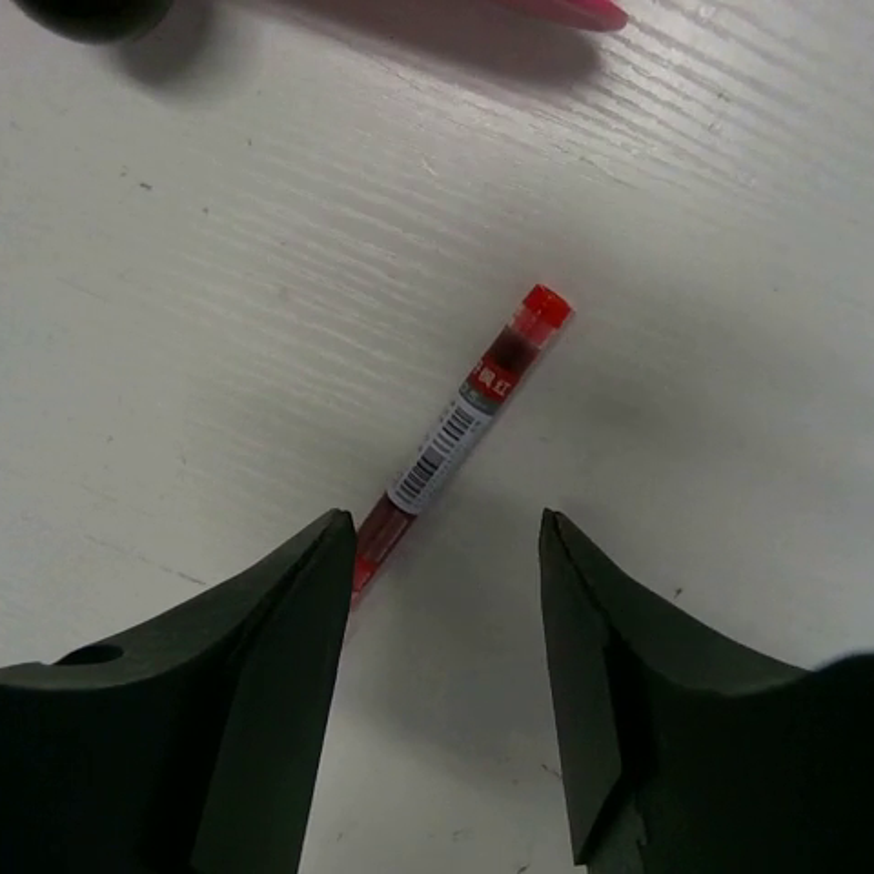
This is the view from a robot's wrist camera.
how far till the fingertips are even with the red pen seen at column 467, row 419
I need it in inches.
0.9 inches

